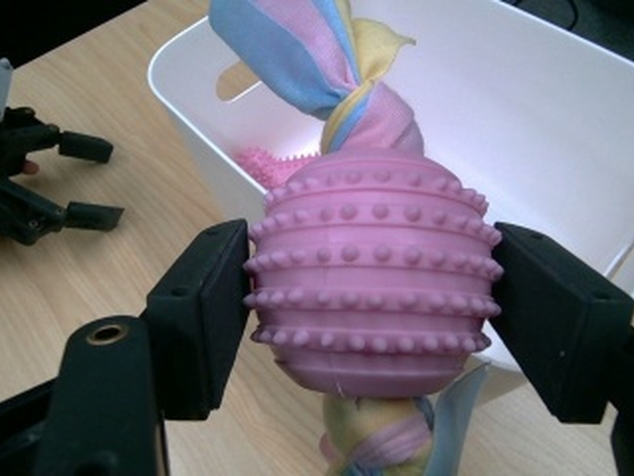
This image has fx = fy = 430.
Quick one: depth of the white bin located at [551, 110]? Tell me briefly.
The white bin located at [551, 110] has a depth from the camera of 261 mm.

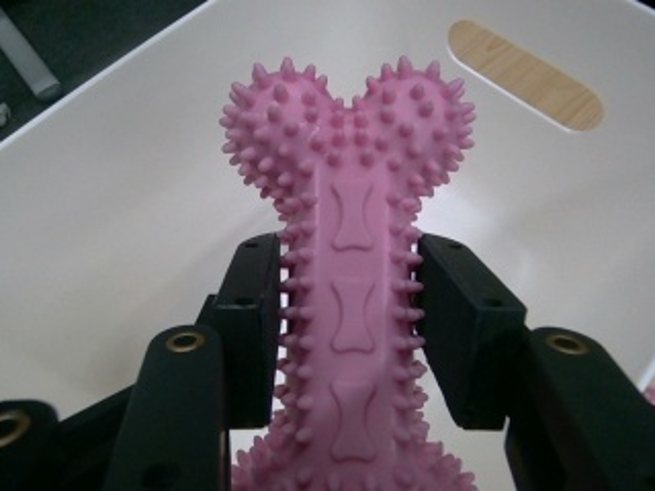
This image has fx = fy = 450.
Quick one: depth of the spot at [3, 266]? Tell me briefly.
The spot at [3, 266] has a depth from the camera of 161 mm.

